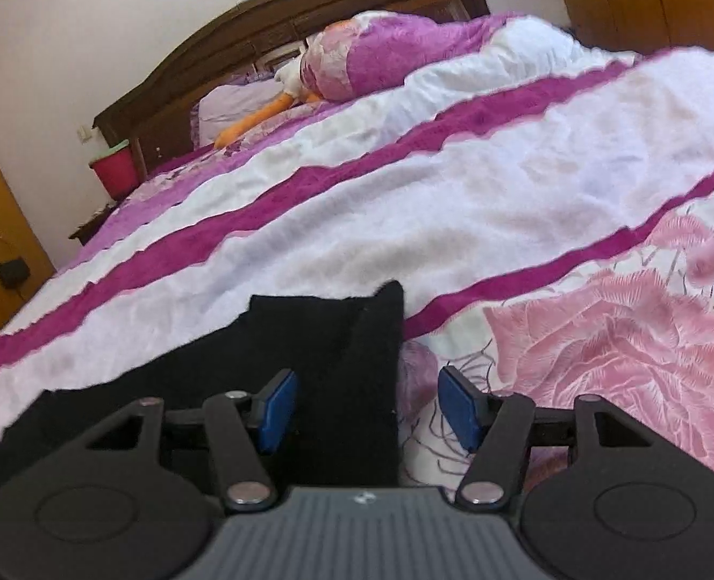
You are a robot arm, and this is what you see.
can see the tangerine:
no
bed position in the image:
(468, 208)
